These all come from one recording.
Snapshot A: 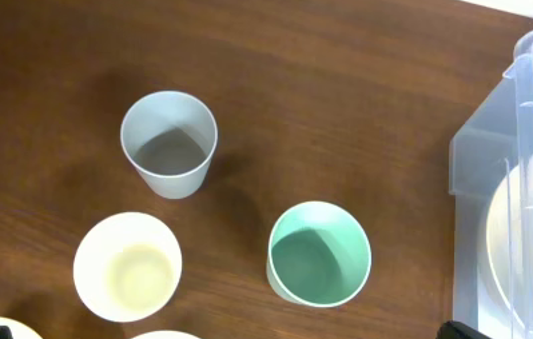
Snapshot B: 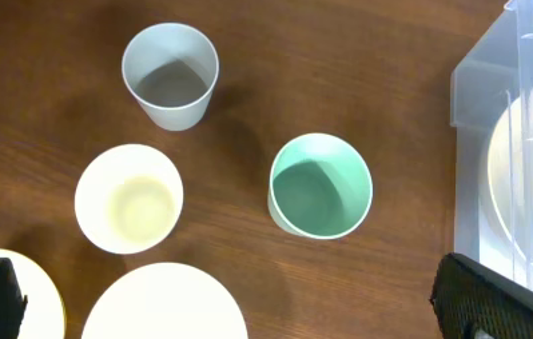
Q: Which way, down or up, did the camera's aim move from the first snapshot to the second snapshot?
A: down
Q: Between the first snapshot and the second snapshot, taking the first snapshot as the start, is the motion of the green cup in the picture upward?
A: yes
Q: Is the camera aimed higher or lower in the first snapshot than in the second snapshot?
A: higher
